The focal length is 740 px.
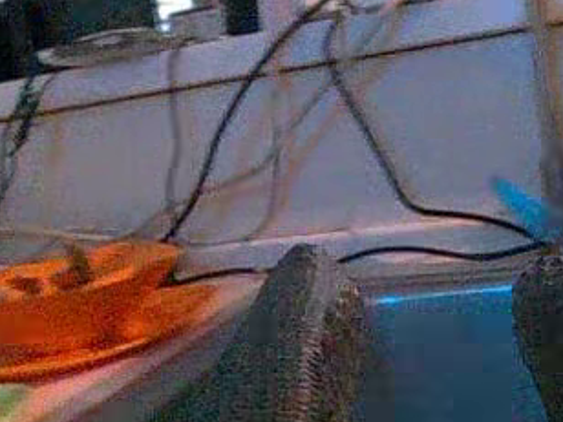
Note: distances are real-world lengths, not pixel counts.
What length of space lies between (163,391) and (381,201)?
29.9 cm

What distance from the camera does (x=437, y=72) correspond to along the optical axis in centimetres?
64.3

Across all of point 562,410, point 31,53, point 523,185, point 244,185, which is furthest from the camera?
point 31,53

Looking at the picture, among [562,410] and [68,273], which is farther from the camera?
[68,273]

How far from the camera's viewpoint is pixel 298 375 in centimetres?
7.4

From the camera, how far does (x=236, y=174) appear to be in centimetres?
73.8

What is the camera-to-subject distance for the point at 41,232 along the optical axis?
0.847 m

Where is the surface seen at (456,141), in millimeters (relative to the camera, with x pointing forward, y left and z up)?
(648, -157, 63)

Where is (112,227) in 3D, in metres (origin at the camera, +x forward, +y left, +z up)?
(0.810, 0.175, -0.017)

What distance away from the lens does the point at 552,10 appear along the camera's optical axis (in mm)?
575

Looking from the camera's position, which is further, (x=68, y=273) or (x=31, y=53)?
(x=31, y=53)

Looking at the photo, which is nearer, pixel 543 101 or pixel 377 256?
pixel 543 101

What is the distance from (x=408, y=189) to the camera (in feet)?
2.214

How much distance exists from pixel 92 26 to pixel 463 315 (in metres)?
0.542

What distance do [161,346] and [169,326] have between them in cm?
1.7

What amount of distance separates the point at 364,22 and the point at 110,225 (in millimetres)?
352

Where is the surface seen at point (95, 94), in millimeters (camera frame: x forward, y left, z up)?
(783, 185, 119)

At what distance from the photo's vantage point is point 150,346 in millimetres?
574

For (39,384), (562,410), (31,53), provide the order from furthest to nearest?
1. (31,53)
2. (39,384)
3. (562,410)

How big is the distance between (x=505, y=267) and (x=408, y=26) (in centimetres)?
22.6

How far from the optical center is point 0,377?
0.554 meters

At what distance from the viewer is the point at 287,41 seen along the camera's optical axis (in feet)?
2.225

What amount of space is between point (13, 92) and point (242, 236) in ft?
0.967
